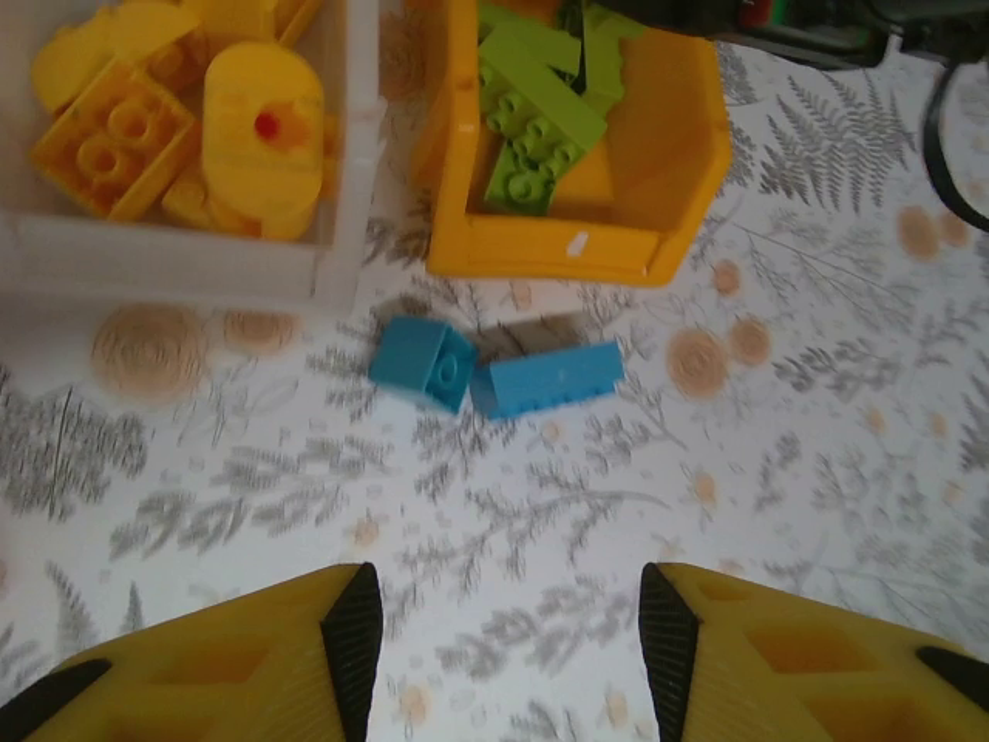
(1) Does the small blue plastic brick seen at 424,362 measure wider than 64 mm across?
Solution: no
(2) between the floral-printed table cover and the orange-yellow plastic bin which is further from camera
Solution: the floral-printed table cover
